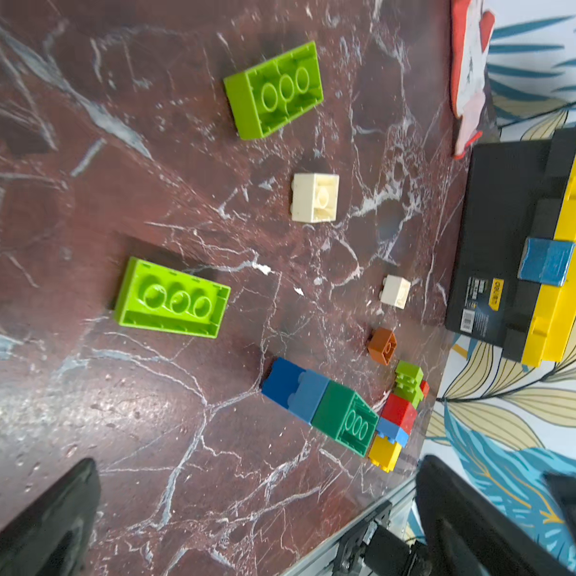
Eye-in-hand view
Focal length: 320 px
What does the lime green brick at (167,301) measure across?

0.032 m

Which is the more distant of the lime green brick at (167,301) and the small cream brick at (314,188)?

The small cream brick

The dark green lego brick at (343,418) is how far from the camera?

0.206 m

